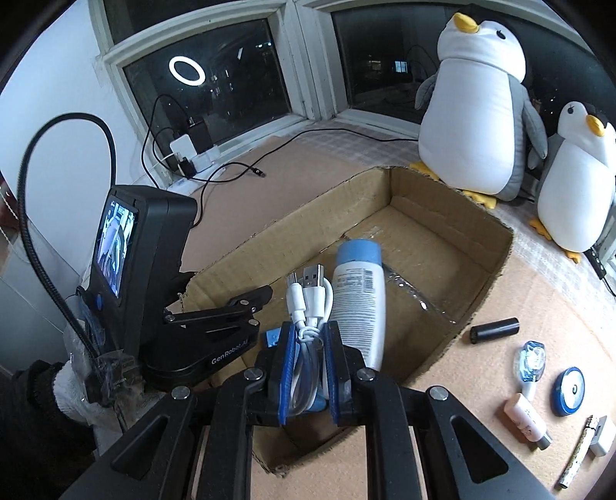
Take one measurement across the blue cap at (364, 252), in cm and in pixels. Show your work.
True size ≈ 4.1 cm
Endpoints: (337, 252), (380, 252)
Size in the image = 380 − 337 = 43 px
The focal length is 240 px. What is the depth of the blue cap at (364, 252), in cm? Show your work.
Distance from the camera = focal length × true size ÷ size in the image = 240 × 4.1 ÷ 43 = 22.9 cm
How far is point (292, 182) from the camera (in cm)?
36.5
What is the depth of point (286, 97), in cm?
52.5
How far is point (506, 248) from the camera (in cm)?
16.2
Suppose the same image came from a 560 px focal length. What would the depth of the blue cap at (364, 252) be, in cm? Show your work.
Distance from the camera = focal length × true size ÷ size in the image = 560 × 4.1 ÷ 43 = 53.4 cm
